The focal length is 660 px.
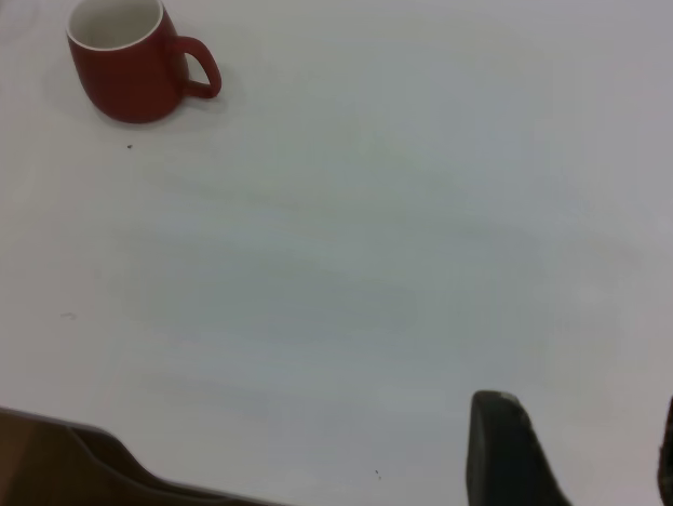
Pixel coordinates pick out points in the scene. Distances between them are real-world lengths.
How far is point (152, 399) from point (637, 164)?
43.5 centimetres

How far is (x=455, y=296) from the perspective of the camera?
0.506 metres

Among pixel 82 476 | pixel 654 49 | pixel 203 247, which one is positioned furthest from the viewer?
pixel 82 476

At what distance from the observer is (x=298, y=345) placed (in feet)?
1.605

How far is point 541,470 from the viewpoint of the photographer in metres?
0.097

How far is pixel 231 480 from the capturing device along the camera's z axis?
44.3 centimetres

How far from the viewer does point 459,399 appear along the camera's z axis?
46.6cm

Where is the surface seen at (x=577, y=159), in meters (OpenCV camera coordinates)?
(0.205, -0.080, 0.567)

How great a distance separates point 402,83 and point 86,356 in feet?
1.187

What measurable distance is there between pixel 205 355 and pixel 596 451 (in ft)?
0.922

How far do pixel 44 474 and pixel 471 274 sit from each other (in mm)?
872

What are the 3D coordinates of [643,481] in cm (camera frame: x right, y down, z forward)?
(20.2, 15.1, 43.7)

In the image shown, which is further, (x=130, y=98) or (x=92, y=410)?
(x=130, y=98)

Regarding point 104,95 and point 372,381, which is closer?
point 372,381

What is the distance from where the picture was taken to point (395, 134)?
0.585 m

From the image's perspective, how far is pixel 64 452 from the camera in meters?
1.044

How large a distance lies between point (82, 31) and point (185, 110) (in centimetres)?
10.4

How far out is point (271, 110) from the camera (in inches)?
23.69

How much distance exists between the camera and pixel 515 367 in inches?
18.80

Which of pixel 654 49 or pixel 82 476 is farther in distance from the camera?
pixel 82 476

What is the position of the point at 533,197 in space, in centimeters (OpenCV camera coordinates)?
(16.3, -4.6, 54.9)

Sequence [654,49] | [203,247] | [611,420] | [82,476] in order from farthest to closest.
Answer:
[82,476] → [654,49] → [203,247] → [611,420]

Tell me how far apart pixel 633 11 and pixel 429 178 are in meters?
0.289
